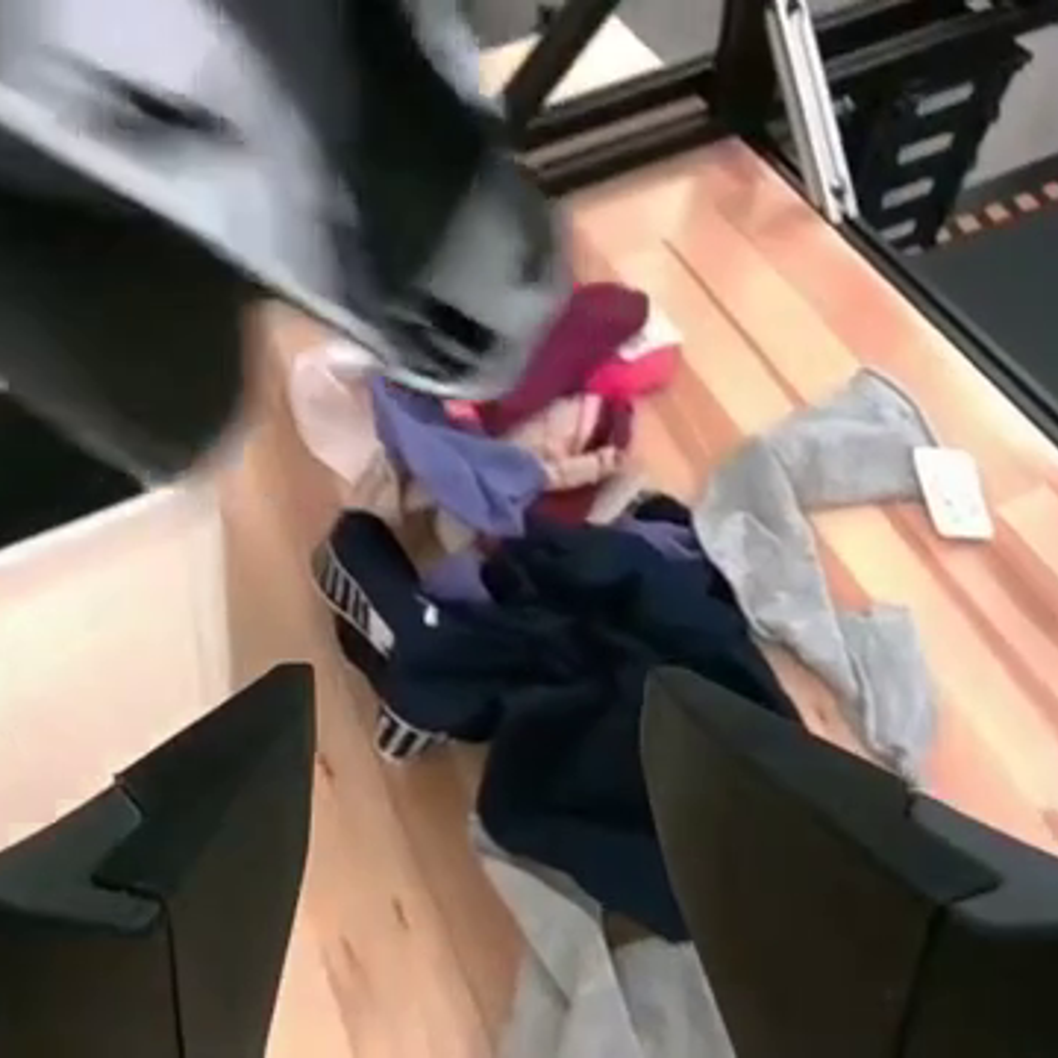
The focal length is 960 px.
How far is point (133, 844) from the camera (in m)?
0.063
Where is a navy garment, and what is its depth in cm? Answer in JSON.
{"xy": [512, 674], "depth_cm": 40.5}
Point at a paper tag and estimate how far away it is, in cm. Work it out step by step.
Location: (944, 465)
Opposite edges: (941, 448), (965, 538)
Span in the image = √((965 − 941)² + (538 − 448)²) = 93 px
Physical span ≈ 5.0 cm
Distance from the camera = focal length × physical span ÷ span in the image = 960 × 5.0 ÷ 93 = 51.6 cm
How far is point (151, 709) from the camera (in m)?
0.387
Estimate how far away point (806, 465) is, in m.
0.488
